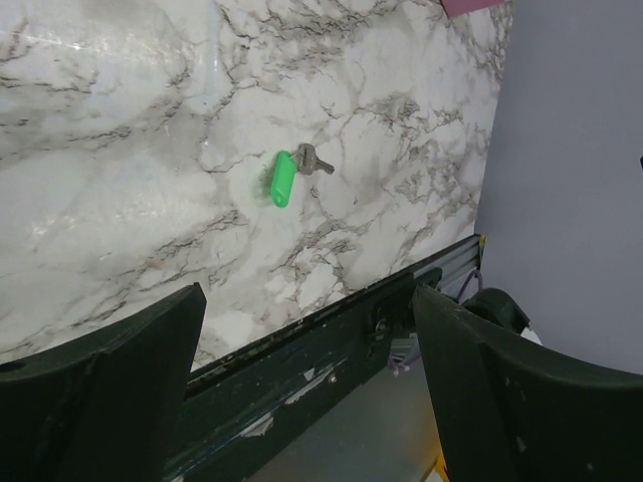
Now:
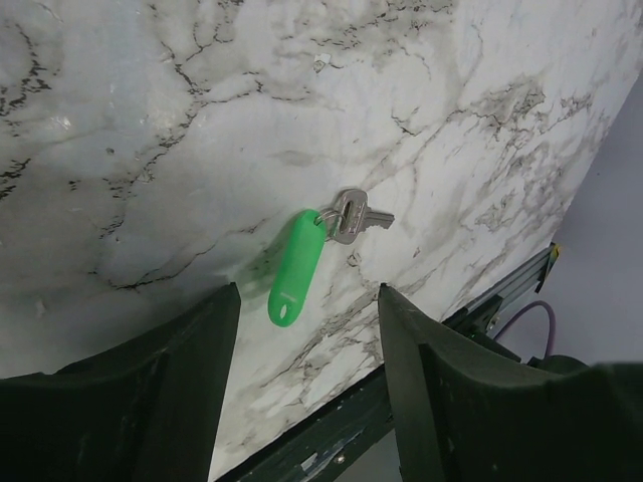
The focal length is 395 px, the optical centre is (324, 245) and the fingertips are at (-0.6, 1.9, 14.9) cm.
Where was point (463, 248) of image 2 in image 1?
[391, 209]
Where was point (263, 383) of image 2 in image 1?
[271, 268]
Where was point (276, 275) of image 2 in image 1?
[273, 180]
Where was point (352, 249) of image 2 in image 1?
[312, 183]
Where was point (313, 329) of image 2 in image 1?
[297, 238]
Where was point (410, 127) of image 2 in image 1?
[332, 113]
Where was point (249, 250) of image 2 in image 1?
[258, 167]
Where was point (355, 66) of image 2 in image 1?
[297, 78]
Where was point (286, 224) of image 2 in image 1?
[274, 157]
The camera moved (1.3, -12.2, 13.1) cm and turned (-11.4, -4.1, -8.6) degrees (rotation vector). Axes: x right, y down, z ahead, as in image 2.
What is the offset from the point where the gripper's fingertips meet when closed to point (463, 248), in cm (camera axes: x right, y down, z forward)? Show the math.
In image 1: (391, 209)
Lens distortion: small
Without the rotation = (391, 209) rotated by (11.4, 4.1, 8.6) degrees = (435, 140)
Disparity in y = 140 − 248 = -108 px
Pixels from centre = 140 − 245 = -105 px
Depth = (focal length × move down − pixels from centre × move ahead) ÷ disparity = (395 × (-12.2) − (-105) × 13.1) ÷ (-108) = (-4819 − (-1375.5)) ÷ (-108) = -3443.5 ÷ (-108) = 31.9 cm
Right of the camera = (x − centre x) × depth ÷ focal length = (463 − 324) × 31.9 ÷ 395 = 11.2 cm
Down from the camera = (y − centre y) × depth ÷ focal length = (248 − 245) × 31.9 ÷ 395 = 0.2 cm
From the fingertips = (right, down, depth) − fingertips = (11.2, 0.2, 31.9) − (-0.6, 1.9, 14.9) = (11.8, -1.7, 17.0) cm
Between the fingers? no
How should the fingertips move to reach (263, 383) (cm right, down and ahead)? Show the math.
In image 1: (271, 268)
Lens distortion: small
Without the rotation = (271, 268) rotated by (11.4, 4.1, 8.6) degrees = (302, 183)
Disparity in y = 183 − 383 = -200 px
Pixels from centre = 183 − 245 = -62 px
Depth = (focal length × move down − pixels from centre × move ahead) ÷ disparity = (395 × (-12.2) − (-62) × 13.1) ÷ (-200) = (-4819 − (-812.2)) ÷ (-200) = -4006.8 ÷ (-200) = 20.0 cm
Right of the camera = (x − centre x) × depth ÷ focal length = (263 − 324) × 20.0 ÷ 395 = -3.1 cm
Down from the camera = (y − centre y) × depth ÷ focal length = (383 − 245) × 20.0 ÷ 395 = 7.0 cm
From the fingertips = (right, down, depth) − fingertips = (-3.1, 7.0, 20.0) − (-0.6, 1.9, 14.9) = (-2.5, 5.1, 5.1) cm
Between the fingers? no
